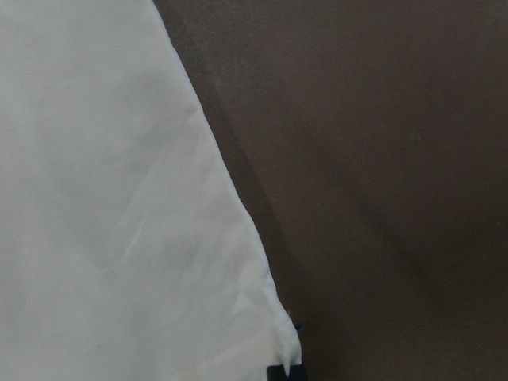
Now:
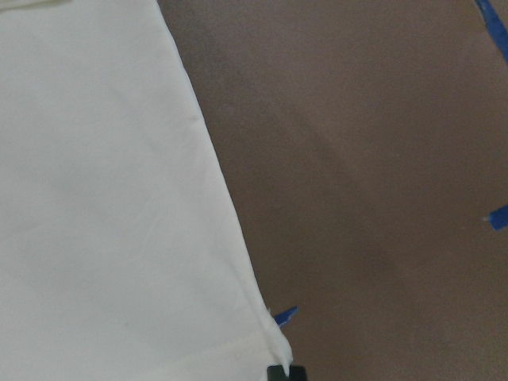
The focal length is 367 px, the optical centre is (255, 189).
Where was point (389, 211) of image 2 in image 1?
[411, 206]
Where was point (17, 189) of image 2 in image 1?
out of view
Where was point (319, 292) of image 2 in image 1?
[330, 305]
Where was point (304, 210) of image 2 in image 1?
[310, 206]
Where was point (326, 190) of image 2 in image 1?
[336, 181]
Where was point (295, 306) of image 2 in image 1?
[301, 324]
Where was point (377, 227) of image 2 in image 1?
[397, 225]
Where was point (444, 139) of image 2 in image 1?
[471, 121]
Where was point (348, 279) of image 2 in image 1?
[365, 289]
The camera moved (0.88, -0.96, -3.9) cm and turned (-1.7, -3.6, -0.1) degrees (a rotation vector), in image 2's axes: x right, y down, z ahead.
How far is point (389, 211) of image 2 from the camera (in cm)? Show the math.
In image 1: (411, 206)
Lens distortion: small
Corrected for the turn = (411, 206) rotated by (1.7, 3.6, 0.1) degrees = (439, 196)
Shift in x = 439 − 389 = 50 px
Pixels from centre = 439 − 255 = 184 px
Depth = (focal length × move right − pixels from centre × move ahead) / shift = (367 × 0.88 − 184 × (-3.9)) / 50 = (322.96 − (-717.6)) / 50 = 1040.56 / 50 = 20.8 cm
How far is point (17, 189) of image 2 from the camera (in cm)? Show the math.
In image 1: out of view, so can't triangulate
Depth ≈ 21.9 cm
